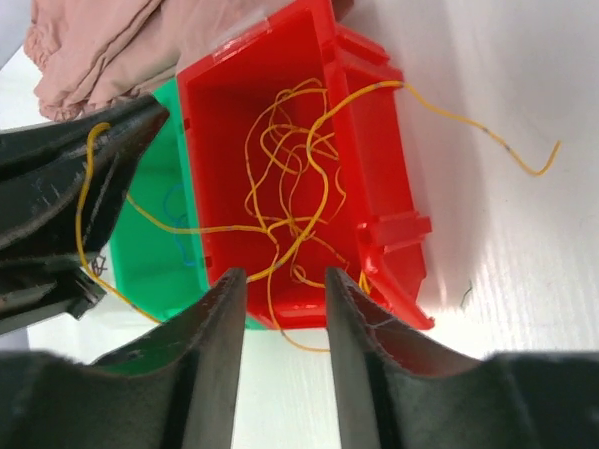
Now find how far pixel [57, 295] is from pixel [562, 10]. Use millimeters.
267

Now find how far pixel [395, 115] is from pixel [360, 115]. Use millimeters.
51

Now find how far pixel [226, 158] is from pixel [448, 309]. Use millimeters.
168

